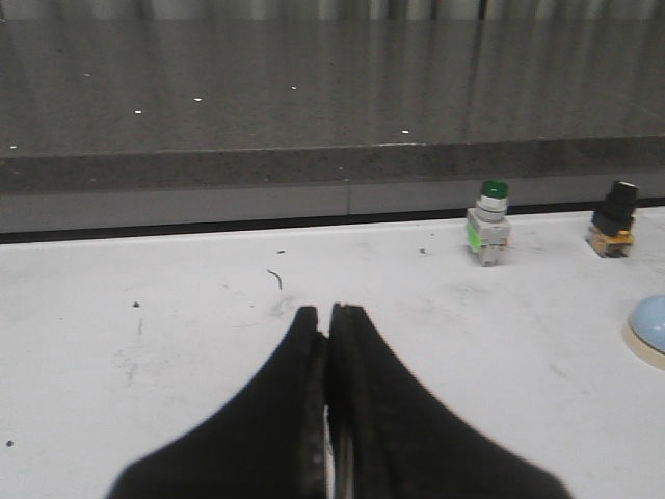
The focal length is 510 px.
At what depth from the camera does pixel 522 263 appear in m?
0.511

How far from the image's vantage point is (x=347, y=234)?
21.75 inches

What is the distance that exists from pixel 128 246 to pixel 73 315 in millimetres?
105

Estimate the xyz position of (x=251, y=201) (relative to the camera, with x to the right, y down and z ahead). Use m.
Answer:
(-0.087, -0.027, 0.547)

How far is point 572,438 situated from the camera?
0.343 metres

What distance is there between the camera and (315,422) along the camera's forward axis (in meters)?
0.073

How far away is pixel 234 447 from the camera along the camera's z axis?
0.062 metres

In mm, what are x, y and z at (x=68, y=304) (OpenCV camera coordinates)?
(-231, 68, 447)

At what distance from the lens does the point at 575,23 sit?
107.7cm

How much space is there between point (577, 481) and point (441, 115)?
39.9 centimetres

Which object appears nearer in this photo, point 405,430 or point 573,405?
point 405,430

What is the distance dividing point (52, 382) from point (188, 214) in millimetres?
218

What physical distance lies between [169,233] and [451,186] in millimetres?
313

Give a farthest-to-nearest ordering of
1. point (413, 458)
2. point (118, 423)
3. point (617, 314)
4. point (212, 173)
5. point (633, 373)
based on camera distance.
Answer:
1. point (212, 173)
2. point (617, 314)
3. point (633, 373)
4. point (118, 423)
5. point (413, 458)

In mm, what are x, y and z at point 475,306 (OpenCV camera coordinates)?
(127, 71, 456)

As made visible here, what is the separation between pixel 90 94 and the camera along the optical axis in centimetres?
63.5

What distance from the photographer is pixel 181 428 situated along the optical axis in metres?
0.343

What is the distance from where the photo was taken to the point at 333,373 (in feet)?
0.347

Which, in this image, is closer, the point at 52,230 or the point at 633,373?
the point at 633,373

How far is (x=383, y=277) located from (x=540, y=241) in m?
0.185

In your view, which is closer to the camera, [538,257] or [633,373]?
[633,373]

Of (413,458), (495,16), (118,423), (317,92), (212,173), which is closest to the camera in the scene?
(413,458)

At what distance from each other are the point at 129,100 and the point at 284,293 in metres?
0.331
